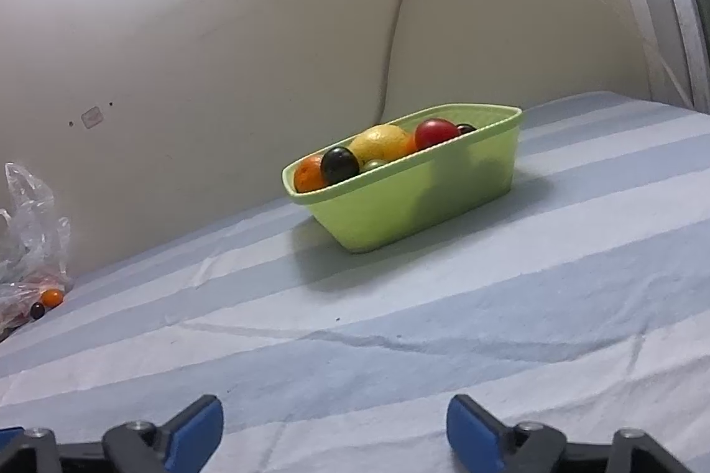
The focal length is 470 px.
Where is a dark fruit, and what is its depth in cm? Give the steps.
Pixel: (338, 165)
Endpoints: (320, 171), (355, 156)
Apparent span = √((355 − 320)² + (171 − 156)²) = 38 px
Real span ≈ 2.6 cm
Depth = focal length × real span ÷ apparent span = 470 × 2.6 ÷ 38 = 32.2 cm
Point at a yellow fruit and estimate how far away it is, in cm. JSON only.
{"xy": [387, 142], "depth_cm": 31.9}
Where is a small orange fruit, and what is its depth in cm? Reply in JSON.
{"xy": [307, 176], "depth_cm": 32.7}
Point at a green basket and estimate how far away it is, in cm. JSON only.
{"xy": [421, 190], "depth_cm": 28.1}
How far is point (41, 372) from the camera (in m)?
0.370
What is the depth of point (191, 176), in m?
0.595
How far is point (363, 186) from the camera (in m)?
0.269
